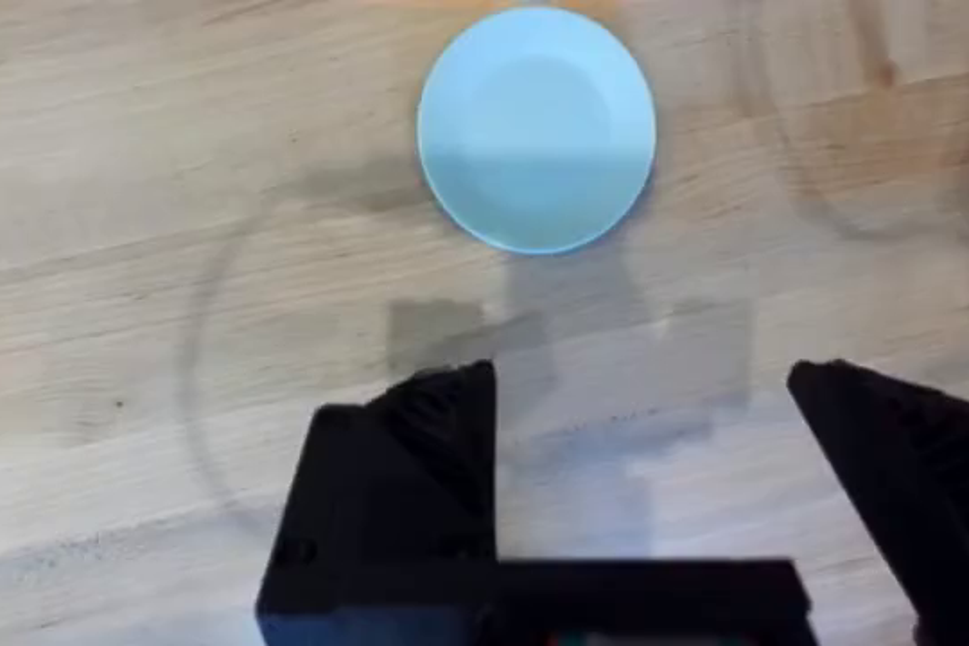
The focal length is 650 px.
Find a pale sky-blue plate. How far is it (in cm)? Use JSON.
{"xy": [533, 113], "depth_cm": 31.5}
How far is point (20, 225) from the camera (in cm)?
31.2
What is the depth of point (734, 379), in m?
0.345
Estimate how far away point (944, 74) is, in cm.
32.9
